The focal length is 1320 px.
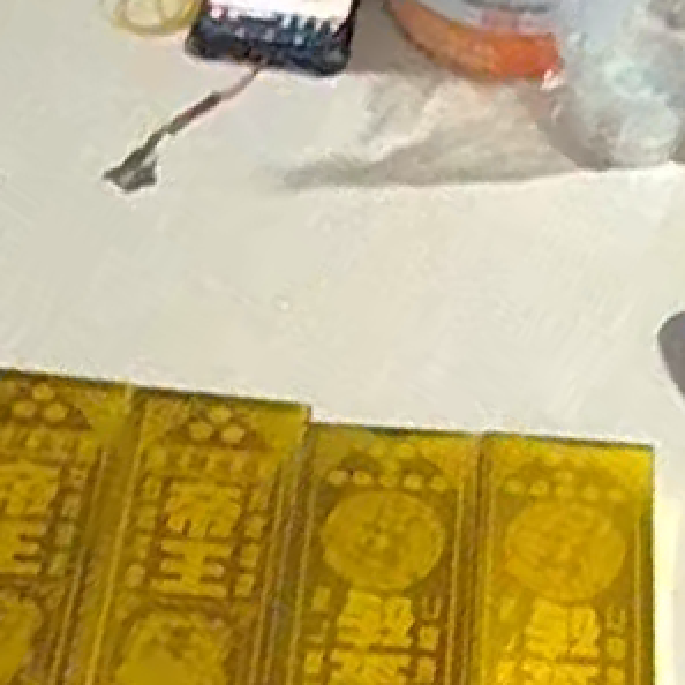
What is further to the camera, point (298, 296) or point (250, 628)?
point (298, 296)

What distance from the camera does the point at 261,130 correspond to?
65.3cm

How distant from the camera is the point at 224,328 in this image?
0.603 m

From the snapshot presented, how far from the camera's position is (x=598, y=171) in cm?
63.7

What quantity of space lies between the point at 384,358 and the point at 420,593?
6.19 inches

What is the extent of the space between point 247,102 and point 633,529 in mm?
298

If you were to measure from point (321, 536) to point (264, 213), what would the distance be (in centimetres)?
19.5

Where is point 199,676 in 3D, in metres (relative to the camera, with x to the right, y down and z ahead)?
(-0.050, 0.117, 0.461)

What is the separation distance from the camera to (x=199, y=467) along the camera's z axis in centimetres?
50.7

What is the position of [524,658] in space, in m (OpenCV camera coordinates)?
(0.064, 0.112, 0.458)

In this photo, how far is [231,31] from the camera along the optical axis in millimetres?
684

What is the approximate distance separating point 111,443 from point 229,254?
0.136 m

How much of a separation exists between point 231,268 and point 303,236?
0.037 metres

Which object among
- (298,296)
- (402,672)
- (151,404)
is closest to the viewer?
(402,672)

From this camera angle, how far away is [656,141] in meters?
0.631

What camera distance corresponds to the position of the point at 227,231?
2.052 feet

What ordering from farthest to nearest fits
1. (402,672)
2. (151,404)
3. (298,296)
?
1. (298,296)
2. (151,404)
3. (402,672)

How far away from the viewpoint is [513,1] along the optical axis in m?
0.631

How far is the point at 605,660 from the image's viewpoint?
0.456 m

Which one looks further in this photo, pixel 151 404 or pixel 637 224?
pixel 637 224

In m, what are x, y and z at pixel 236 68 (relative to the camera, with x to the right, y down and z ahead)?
(-0.050, -0.132, 0.677)

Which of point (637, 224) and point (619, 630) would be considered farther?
point (637, 224)

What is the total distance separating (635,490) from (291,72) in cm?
29.1
